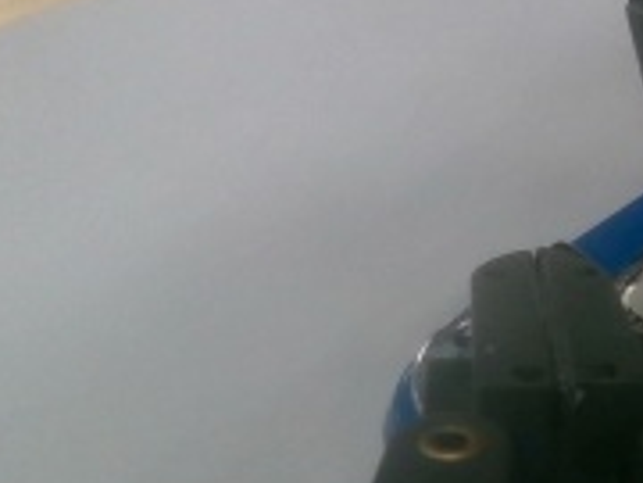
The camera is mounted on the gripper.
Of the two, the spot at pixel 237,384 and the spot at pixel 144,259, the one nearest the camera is the spot at pixel 237,384.
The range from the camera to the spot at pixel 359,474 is 13 cm.
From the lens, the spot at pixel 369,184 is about 18 cm away.
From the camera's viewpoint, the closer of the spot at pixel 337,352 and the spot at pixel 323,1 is the spot at pixel 337,352.
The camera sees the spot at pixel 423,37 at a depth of 23 cm.
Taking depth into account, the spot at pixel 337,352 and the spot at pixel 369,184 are 5 cm apart.
